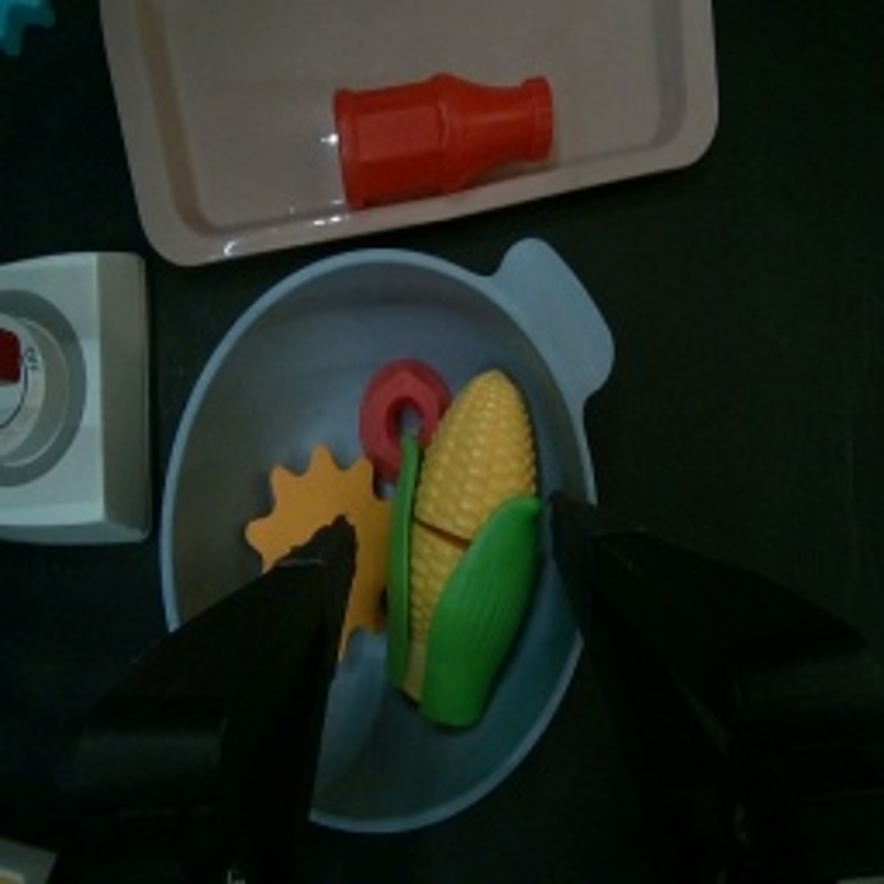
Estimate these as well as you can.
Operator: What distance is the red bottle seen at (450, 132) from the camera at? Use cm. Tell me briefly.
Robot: The distance between the lens and the red bottle seen at (450, 132) is 19.3 centimeters.
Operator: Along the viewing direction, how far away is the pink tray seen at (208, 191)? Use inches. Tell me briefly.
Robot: In this image, the depth of the pink tray seen at (208, 191) is roughly 8.2 inches.
